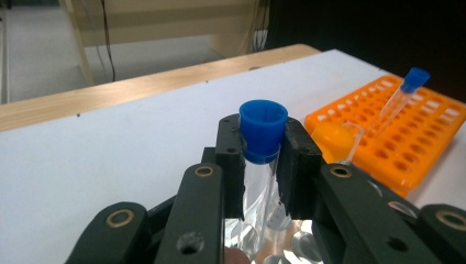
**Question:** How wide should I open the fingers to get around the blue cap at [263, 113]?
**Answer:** About 17mm

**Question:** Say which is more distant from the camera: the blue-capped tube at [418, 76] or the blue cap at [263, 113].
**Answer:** The blue-capped tube

